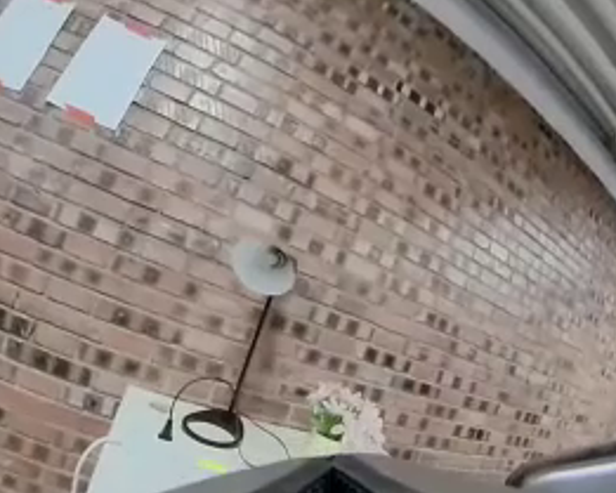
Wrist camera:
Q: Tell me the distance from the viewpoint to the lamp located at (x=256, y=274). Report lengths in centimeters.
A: The lamp located at (x=256, y=274) is at a depth of 77.4 centimeters.
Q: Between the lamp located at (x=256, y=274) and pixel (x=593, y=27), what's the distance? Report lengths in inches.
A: The segment joining the lamp located at (x=256, y=274) and pixel (x=593, y=27) has a length of 66.2 inches.
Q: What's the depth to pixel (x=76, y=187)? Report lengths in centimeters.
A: The range from the camera to pixel (x=76, y=187) is 81.0 centimeters.
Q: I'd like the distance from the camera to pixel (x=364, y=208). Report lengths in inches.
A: Measured from the camera, pixel (x=364, y=208) is 43.2 inches away.
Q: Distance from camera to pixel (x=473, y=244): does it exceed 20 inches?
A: yes
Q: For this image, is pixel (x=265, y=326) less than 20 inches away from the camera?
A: no
